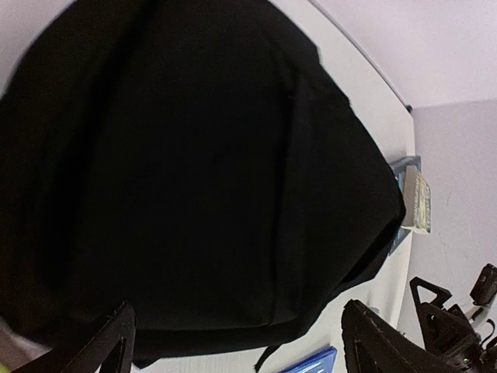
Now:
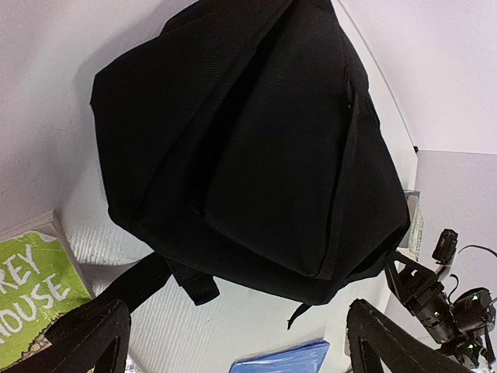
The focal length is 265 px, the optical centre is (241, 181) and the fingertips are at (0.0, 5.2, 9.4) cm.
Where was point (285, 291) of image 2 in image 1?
[237, 345]
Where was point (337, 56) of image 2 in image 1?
[254, 42]
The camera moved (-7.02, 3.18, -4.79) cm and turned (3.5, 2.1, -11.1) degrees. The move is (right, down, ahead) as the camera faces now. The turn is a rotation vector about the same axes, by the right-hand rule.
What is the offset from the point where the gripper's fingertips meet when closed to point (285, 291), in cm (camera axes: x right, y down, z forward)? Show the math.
Same point in image 1: (237, 345)
Lens distortion: too large to triangulate
Estimated depth ≈ 20.8 cm
Right of the camera ≈ 3.7 cm
Down from the camera ≈ 9.3 cm
From the fingertips = (right, down, depth) − fingertips = (3.7, 9.3, 20.8) − (0.0, 5.2, 9.4) = (3.7, 4.1, 11.4) cm
Between the fingers? no
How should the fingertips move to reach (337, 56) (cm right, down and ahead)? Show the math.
Same point in image 1: (254, 42)
Lens distortion: too large to triangulate
Estimated depth ≈ 23.3 cm
Right of the camera ≈ 9.6 cm
Down from the camera ≈ -12.5 cm
From the fingertips = (right, down, depth) − fingertips = (9.6, -12.5, 23.3) − (0.0, 5.2, 9.4) = (9.6, -17.7, 13.9) cm
Between the fingers? no
